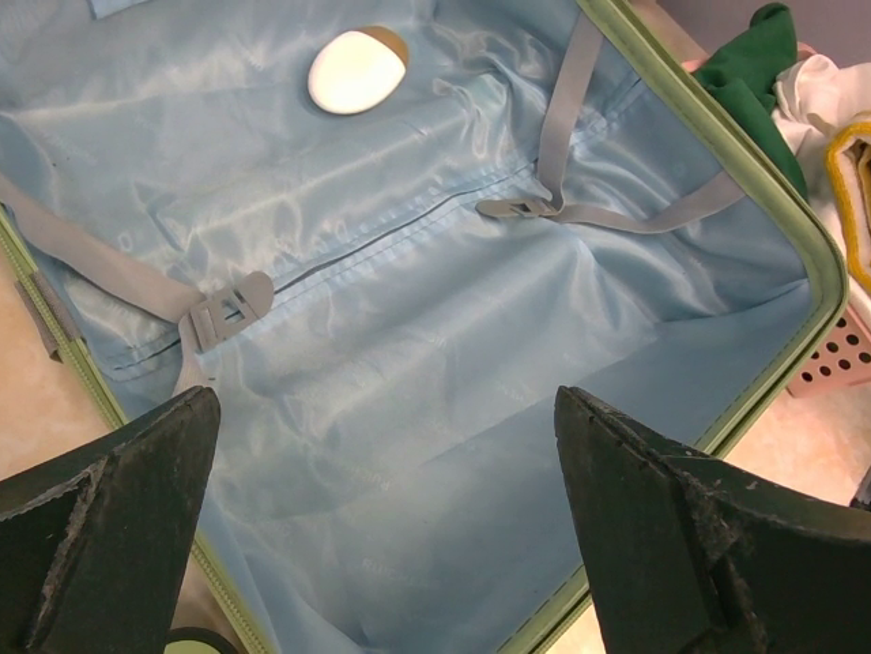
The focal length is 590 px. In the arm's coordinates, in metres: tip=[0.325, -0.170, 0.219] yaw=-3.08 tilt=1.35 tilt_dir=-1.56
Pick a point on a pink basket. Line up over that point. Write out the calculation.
Pink basket: pixel (848, 361)
Going straight down, the gripper lands at: (297, 522)
Gap right in the picture: about 0.396 m
Gap up in the picture: about 0.125 m
Picture right, in the arm's axes = (cos(yaw), sin(yaw)) = (cos(-3.08), sin(-3.08)) = (-0.998, -0.062)
Picture up, in the arm's axes = (-sin(yaw), cos(yaw)) = (0.062, -0.998)
Move = gap right * picture right + gap up * picture up = 0.396 * (-0.998, -0.062) + 0.125 * (0.062, -0.998) = (-0.387, -0.149) m
Goal = tip + move = (0.325, -0.170) + (-0.387, -0.149) = (-0.062, -0.319) m
Distance to move = sqrt((-0.387)^2 + (-0.149)^2) = 0.415 m
Lined up before the move (within 0.02 m)? 0.415 >= 0.02, so no
